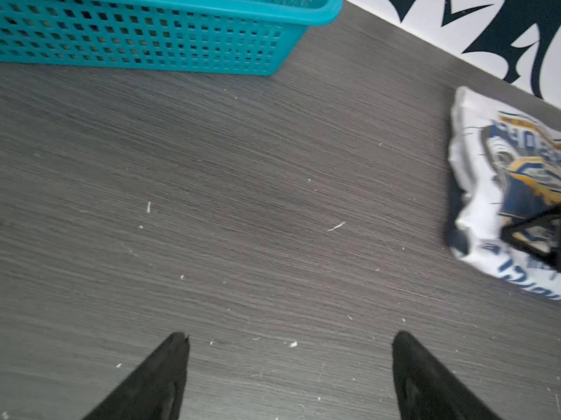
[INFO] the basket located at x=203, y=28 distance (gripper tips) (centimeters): 24.1
